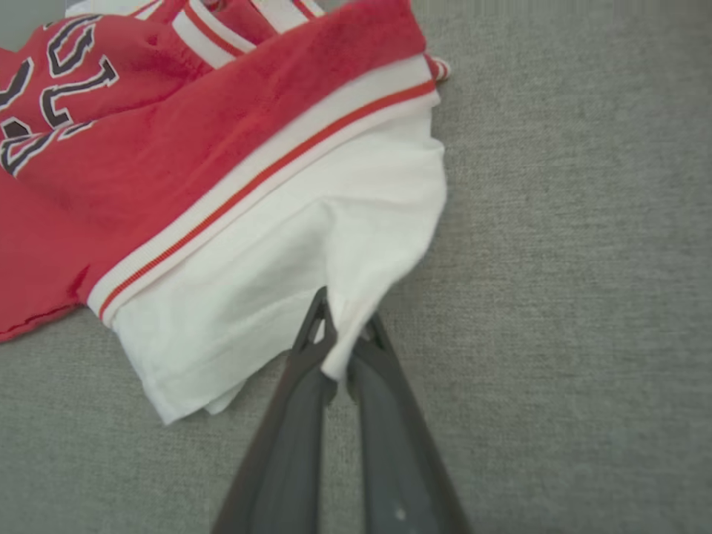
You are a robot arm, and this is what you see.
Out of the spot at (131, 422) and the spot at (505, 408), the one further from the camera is the spot at (131, 422).
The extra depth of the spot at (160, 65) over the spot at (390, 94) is 2.6cm.
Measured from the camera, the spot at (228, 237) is 14.0cm away.
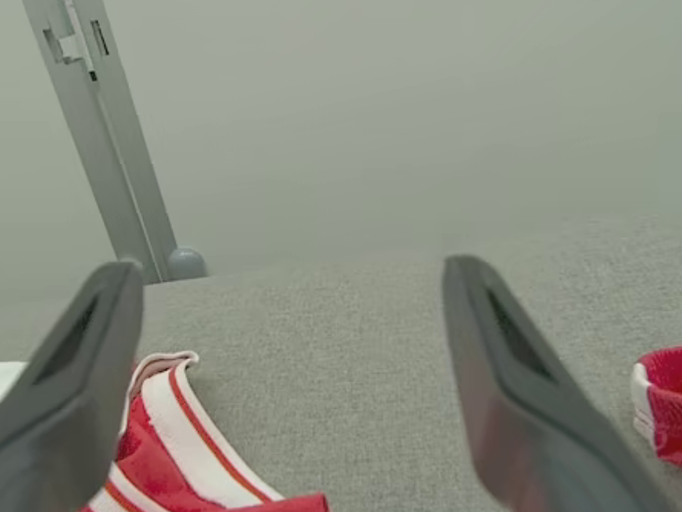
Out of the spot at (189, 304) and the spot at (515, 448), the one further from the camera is the spot at (189, 304).
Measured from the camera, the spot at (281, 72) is 74.7cm away.
